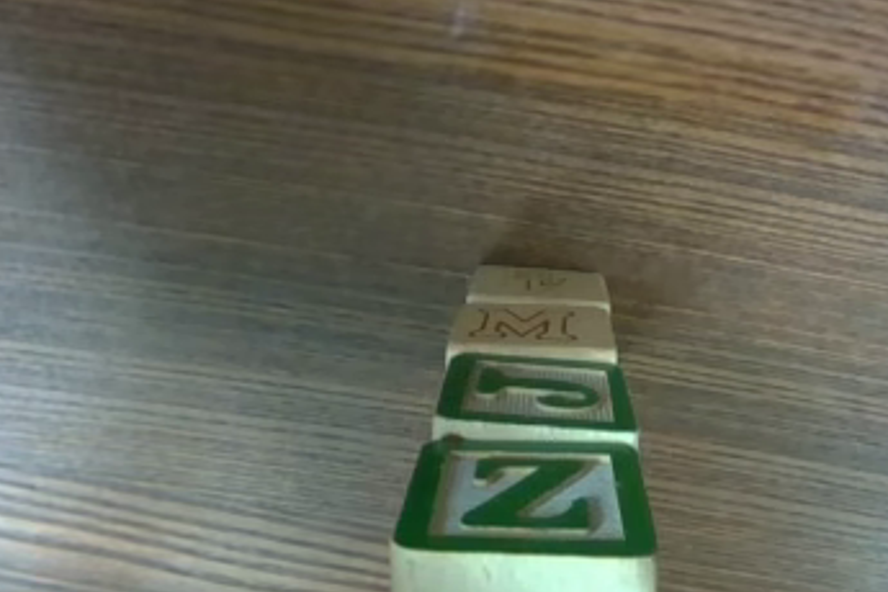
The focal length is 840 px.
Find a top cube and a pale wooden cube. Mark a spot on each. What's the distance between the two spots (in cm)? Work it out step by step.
Top cube: pixel (500, 286), depth ≈ 18.3 cm
Pale wooden cube: pixel (521, 536), depth ≈ 9.5 cm
Difference across the image ≈ 4.0 cm
Depth difference = 18.3 − 9.5 = 8.8 cm
Total distance = √(difference across the image² + depth difference²) = √(4.0² + 8.8²) = 9.7 cm
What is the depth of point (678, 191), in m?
0.194
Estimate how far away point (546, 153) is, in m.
0.191
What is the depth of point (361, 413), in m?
0.216
